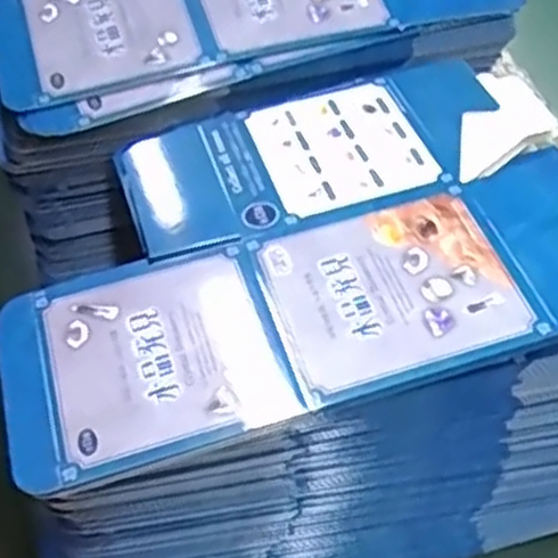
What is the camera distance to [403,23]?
40.7cm

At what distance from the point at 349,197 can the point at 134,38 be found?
5.24 inches

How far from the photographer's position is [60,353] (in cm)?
30.5

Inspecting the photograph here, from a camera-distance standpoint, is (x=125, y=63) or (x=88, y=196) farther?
(x=88, y=196)

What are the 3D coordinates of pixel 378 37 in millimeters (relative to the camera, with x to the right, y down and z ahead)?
(47, -113, 404)

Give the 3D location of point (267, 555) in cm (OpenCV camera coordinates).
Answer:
(-0.5, 11.9, 37.4)

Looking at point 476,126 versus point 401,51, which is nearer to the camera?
point 476,126

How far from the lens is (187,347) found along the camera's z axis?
30.3 centimetres

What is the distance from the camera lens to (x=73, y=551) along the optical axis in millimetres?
359

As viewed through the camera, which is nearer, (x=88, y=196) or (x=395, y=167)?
(x=395, y=167)

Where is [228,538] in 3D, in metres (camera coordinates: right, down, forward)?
(-0.021, 0.109, 0.366)

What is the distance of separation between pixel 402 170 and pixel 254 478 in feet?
0.453

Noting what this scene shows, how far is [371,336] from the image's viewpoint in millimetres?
300

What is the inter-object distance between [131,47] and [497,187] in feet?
0.580

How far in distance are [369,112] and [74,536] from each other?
0.218 metres

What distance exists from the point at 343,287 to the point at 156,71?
0.477 feet

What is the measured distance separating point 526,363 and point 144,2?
0.787 feet

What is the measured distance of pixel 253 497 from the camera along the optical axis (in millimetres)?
353

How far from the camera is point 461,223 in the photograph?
330mm

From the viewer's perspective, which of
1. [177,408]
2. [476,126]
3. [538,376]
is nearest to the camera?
[177,408]

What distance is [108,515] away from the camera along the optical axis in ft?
1.129

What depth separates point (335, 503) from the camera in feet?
1.189

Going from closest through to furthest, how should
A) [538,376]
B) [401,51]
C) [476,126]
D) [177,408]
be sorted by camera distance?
1. [177,408]
2. [538,376]
3. [476,126]
4. [401,51]
